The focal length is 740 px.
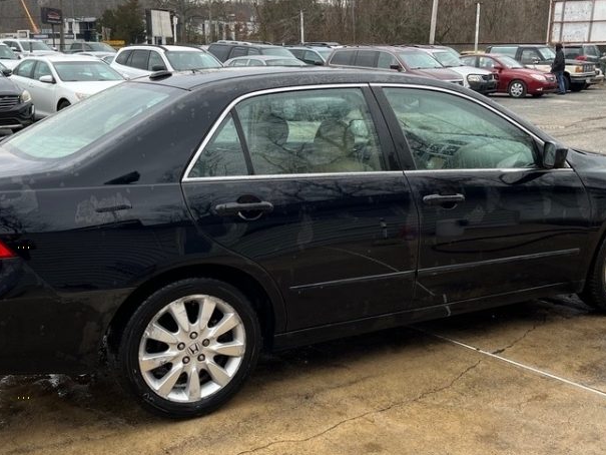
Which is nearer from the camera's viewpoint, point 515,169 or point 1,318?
point 1,318

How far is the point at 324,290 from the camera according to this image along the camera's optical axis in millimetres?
3745

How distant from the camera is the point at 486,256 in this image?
167 inches

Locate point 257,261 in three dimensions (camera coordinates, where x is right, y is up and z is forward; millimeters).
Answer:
(-214, -160, 3513)

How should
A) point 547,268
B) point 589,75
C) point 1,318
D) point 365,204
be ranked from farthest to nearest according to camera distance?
point 589,75 > point 547,268 > point 365,204 > point 1,318

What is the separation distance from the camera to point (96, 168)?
326cm

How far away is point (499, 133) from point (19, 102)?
36.0 ft

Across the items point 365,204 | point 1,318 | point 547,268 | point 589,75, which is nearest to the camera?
point 1,318

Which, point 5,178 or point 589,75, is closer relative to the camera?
point 5,178

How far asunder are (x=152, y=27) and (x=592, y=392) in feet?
126

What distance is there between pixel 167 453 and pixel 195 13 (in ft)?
208

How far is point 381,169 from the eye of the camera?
391 cm

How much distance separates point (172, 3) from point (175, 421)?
52.7 m

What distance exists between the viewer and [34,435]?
11.2ft

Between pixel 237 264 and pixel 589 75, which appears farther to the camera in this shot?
pixel 589 75

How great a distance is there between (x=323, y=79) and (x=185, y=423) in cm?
190

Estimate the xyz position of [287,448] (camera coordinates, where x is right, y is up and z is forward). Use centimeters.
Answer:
(-7, -99, 329)

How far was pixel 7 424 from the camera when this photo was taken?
3510 mm

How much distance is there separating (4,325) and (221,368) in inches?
39.9

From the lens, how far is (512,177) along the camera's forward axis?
4303mm

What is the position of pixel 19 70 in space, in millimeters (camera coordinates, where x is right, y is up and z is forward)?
(-6225, 3435, 16376)

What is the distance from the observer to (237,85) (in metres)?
3.72

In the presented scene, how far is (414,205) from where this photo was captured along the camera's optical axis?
393 centimetres
